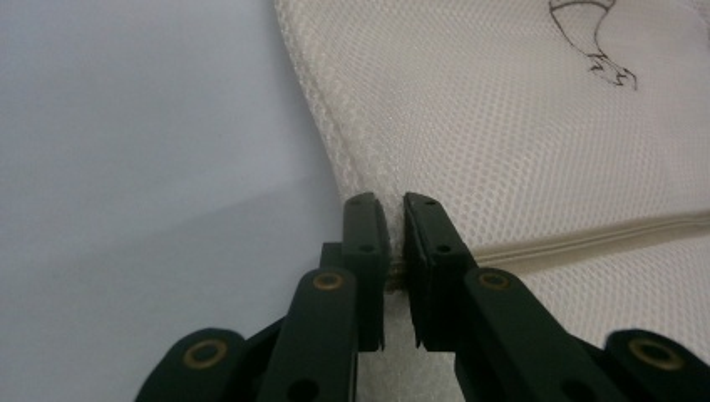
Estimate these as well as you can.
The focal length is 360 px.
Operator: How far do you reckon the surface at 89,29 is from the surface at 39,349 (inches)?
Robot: Approximately 4.5 in
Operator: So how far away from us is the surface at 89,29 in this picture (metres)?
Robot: Approximately 0.138 m
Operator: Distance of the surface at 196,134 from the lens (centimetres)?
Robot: Approximately 14.3 cm
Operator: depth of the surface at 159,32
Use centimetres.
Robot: Approximately 14.8 cm
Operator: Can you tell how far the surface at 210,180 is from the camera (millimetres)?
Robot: Approximately 139 mm
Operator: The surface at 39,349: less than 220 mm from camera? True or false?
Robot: True
